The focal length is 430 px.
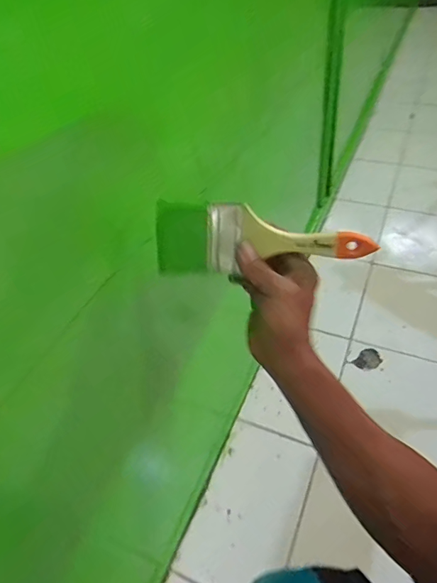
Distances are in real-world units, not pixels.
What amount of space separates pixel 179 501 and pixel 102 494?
14.4 centimetres

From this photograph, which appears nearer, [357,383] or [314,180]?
[357,383]

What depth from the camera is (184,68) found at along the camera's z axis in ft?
4.185

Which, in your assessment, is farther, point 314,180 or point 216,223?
point 314,180

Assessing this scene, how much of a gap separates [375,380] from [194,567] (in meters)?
0.551

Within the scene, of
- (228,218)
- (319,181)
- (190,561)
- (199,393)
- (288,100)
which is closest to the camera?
(228,218)

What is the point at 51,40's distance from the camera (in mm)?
1154

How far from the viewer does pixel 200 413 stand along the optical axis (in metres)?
0.975

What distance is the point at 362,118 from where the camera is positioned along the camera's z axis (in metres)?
2.039

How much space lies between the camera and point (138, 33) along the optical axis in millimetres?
1247

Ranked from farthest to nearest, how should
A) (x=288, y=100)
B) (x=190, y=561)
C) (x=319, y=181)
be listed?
(x=319, y=181)
(x=288, y=100)
(x=190, y=561)

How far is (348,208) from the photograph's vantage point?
4.930 feet

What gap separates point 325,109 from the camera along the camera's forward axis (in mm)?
1199

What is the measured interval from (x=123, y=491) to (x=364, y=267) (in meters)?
0.854

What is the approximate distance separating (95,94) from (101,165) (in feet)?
0.689

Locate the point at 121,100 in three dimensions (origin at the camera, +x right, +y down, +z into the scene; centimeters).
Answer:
(-30.3, -59.8, 132.3)

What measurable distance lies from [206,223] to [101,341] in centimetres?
66.6

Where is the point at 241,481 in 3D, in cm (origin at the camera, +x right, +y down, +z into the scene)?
(4.5, 37.2, 85.9)

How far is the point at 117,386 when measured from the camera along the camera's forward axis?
964 mm

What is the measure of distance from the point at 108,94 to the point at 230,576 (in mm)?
1270

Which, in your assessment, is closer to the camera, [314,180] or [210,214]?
[210,214]

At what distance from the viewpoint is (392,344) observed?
109.0cm

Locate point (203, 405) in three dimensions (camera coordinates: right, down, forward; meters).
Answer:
(-0.035, 0.258, 0.992)
